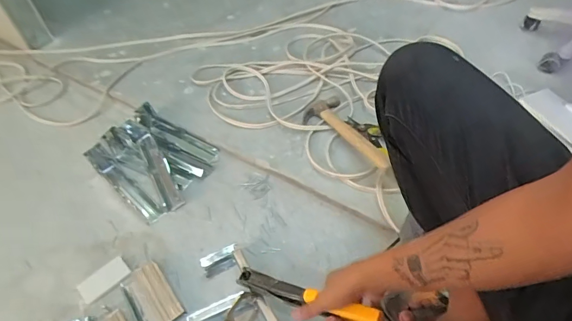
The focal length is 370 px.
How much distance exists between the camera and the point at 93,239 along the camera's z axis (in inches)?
31.35

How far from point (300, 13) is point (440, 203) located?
101.6 centimetres

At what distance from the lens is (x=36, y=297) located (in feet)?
2.340

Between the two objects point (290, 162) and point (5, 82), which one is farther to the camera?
point (5, 82)

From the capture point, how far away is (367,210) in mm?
819

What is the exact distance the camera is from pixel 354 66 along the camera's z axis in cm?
111.7

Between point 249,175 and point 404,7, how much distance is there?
0.944 meters

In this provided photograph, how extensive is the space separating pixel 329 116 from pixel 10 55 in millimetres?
1023

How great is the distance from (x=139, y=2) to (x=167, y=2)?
10.8 centimetres

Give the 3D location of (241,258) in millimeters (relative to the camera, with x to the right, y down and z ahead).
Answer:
(-92, 205, 764)

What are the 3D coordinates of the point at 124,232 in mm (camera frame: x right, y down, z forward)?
(-359, 159, 813)

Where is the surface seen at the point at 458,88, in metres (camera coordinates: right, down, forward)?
(0.205, -0.086, 0.436)

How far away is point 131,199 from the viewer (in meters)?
0.856

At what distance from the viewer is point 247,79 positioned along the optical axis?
108.9 centimetres

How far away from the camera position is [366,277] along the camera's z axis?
1.562 ft

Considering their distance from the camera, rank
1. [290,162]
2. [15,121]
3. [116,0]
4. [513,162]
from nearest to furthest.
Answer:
[513,162]
[290,162]
[15,121]
[116,0]

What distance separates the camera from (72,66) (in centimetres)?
111.5

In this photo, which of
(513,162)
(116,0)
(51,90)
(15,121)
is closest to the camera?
(513,162)

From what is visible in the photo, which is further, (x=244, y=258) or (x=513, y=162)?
(x=244, y=258)

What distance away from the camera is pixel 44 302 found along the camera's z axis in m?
0.709

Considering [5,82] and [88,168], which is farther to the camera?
[5,82]

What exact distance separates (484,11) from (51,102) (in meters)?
1.440

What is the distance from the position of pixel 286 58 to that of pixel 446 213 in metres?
0.816
